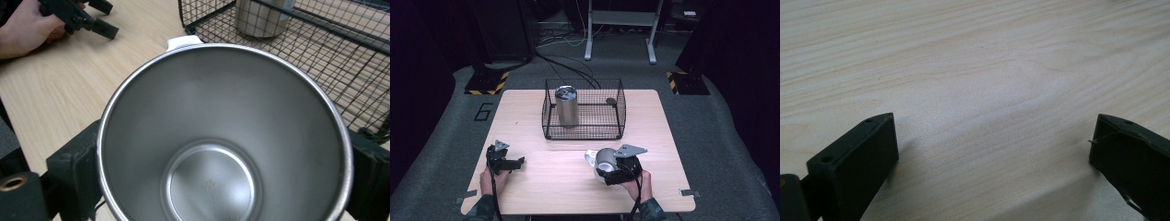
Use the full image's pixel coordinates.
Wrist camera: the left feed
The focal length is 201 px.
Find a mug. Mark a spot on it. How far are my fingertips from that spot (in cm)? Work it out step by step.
Where the fingertips would meet: pixel (210, 121), depth: about 11.2 cm
Mug: pixel (221, 138), depth: about 11.1 cm
Ahead = object depth - fingertip depth = 11.1 - 11.2 = -0.1 cm
Right of the fingertips: about 0.6 cm
Down from the fingertips: about 0.9 cm
Total distance = sqrt(ahead^2 + right^2 + down^2) = sqrt((-0.1)^2 + 0.6^2 + 0.9^2) = 1.1 cm
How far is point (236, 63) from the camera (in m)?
0.088
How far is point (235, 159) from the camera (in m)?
0.108
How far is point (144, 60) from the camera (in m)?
0.327
